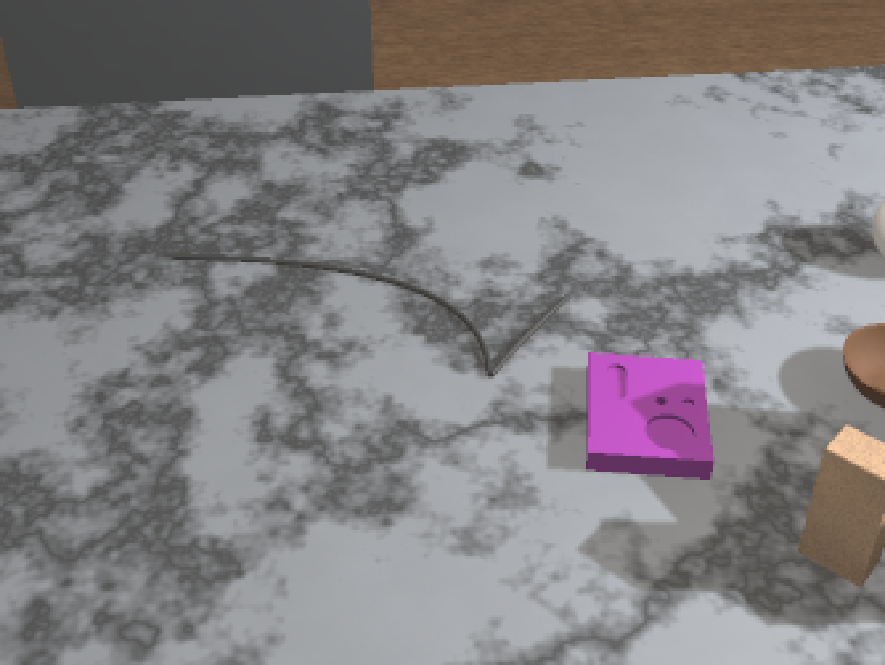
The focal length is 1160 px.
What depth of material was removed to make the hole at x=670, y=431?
4 millimetres
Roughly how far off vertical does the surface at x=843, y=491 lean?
0 degrees
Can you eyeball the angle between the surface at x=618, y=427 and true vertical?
90 degrees
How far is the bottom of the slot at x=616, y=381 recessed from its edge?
3 millimetres
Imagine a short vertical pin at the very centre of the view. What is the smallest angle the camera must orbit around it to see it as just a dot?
50 degrees
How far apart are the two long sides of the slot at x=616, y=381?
13 millimetres
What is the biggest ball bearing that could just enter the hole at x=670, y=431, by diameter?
32 millimetres
